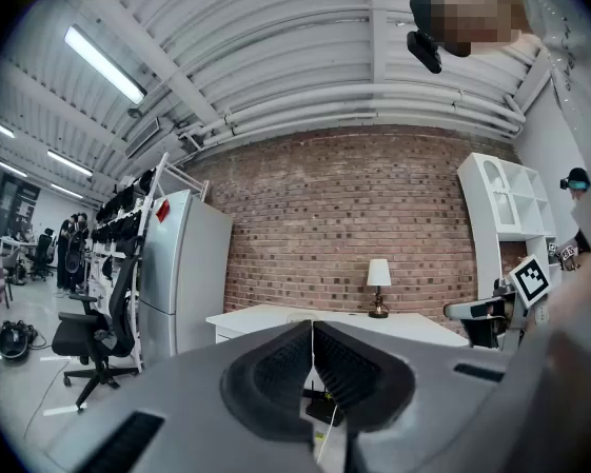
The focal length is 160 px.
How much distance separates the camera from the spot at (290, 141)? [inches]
63.6 inches from the camera.
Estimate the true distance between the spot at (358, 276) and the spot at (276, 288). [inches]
Around 25.8 inches.
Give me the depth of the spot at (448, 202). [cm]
100.6 centimetres, roughly.
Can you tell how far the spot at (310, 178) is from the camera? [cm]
Depth: 141.7 centimetres.
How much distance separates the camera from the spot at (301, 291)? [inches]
46.8 inches, roughly.
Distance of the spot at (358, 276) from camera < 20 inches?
Nope
